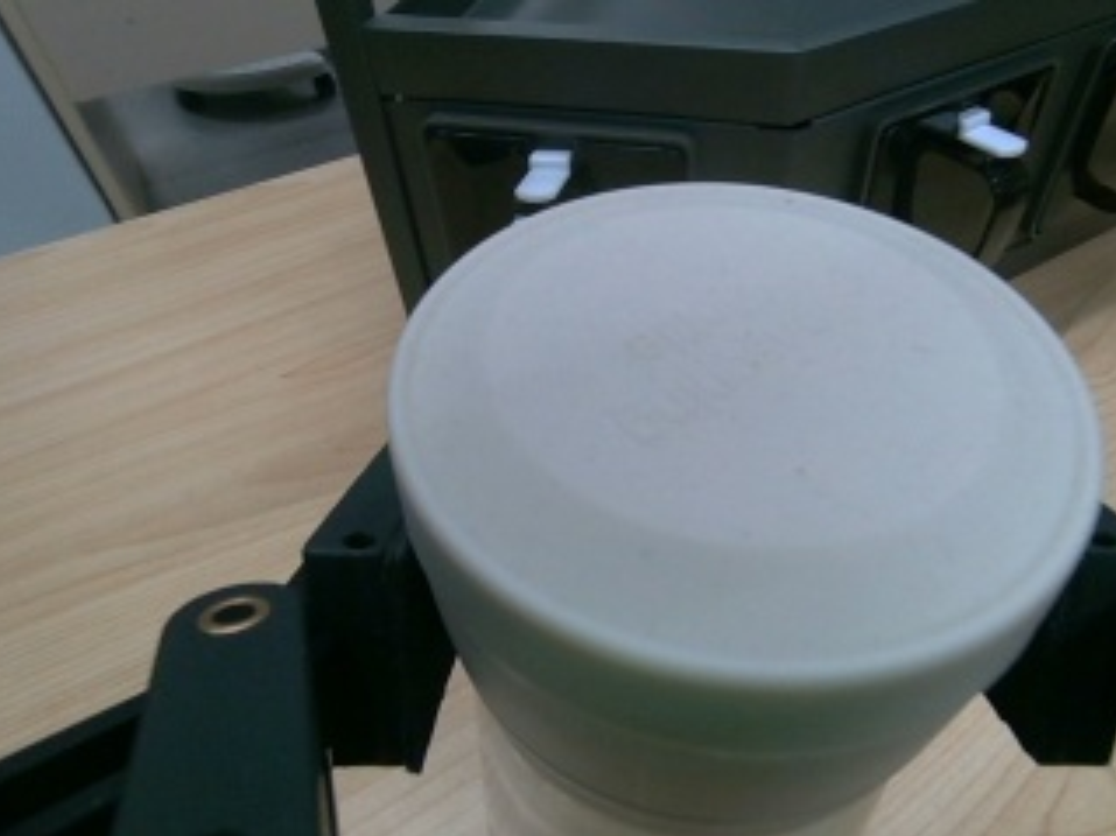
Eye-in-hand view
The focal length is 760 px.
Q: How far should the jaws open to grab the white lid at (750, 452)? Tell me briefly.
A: For the white lid at (750, 452), the width is 5.8 centimetres.
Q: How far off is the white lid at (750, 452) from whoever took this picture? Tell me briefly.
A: The z-distance from the camera to the white lid at (750, 452) is 6.0 centimetres.
